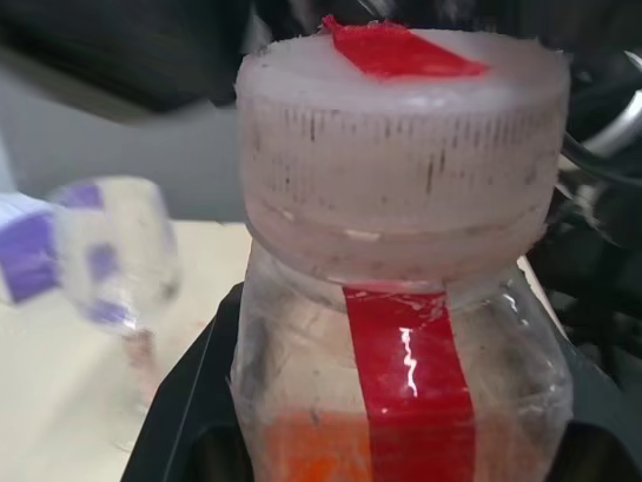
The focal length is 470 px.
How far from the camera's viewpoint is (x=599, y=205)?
274mm

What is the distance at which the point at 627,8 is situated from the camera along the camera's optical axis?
6.8cm

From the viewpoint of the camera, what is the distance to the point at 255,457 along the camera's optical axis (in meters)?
0.06

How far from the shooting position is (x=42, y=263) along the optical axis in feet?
1.65

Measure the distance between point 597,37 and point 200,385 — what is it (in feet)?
0.25

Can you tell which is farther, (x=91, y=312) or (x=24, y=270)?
(x=24, y=270)

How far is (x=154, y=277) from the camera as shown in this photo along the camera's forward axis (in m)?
0.28

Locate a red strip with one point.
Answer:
(404, 53)

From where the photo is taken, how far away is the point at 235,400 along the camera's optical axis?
2.45 inches

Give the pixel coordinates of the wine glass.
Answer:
(117, 255)

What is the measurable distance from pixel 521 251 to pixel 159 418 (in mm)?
53

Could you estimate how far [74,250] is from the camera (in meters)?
0.25

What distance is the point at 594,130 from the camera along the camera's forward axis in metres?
0.25

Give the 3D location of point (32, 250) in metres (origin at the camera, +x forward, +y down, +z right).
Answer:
(0.493, 0.010, -0.304)

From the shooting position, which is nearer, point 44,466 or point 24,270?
point 44,466

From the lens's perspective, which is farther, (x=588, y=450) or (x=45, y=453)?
(x=45, y=453)

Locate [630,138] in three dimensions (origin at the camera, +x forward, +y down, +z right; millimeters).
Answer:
(247, -56, 168)

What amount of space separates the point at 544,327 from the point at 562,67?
0.04m
